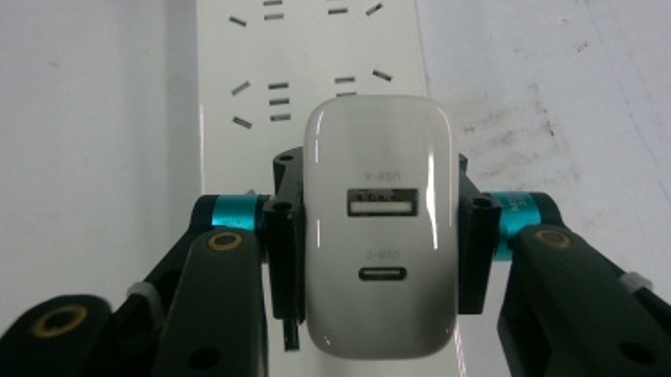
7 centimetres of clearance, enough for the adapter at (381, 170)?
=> Yes.
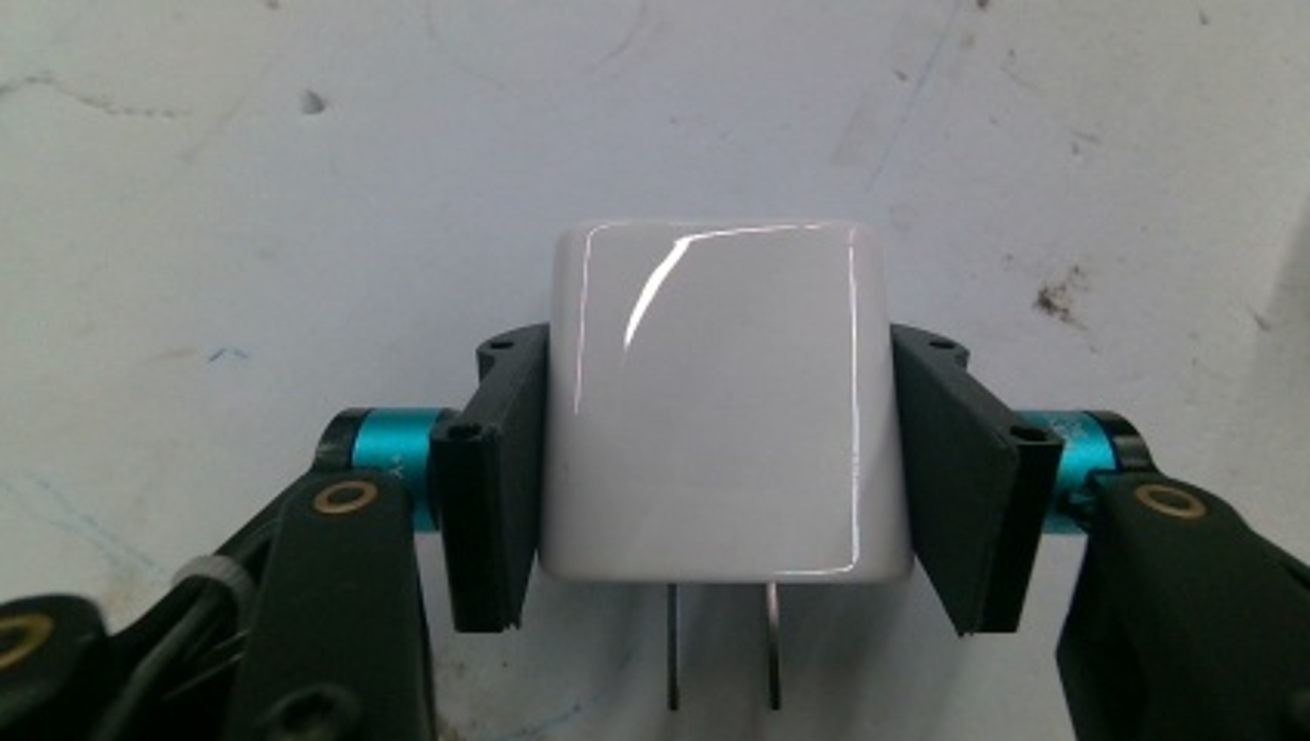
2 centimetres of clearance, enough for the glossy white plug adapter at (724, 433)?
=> No.
